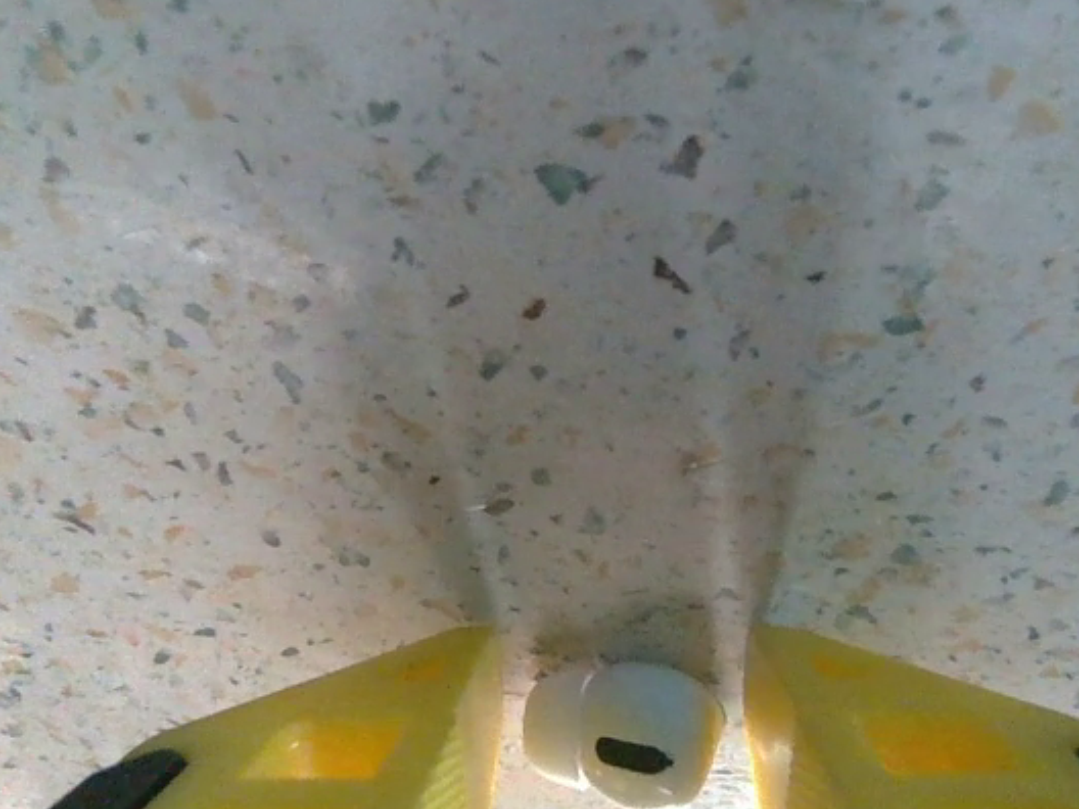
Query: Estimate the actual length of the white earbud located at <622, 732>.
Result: ~2.1 cm
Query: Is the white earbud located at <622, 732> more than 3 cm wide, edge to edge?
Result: No
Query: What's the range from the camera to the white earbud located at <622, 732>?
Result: ~8.4 cm
